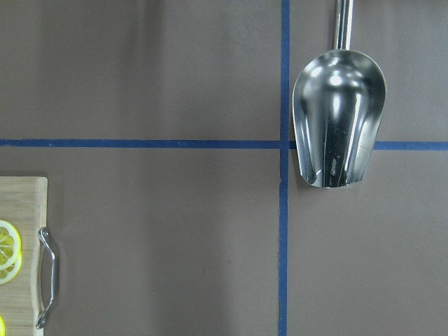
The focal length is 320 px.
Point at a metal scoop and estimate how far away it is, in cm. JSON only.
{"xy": [339, 89], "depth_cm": 34.6}
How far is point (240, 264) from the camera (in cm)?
38.2
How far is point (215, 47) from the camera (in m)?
0.394
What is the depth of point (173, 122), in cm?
39.4
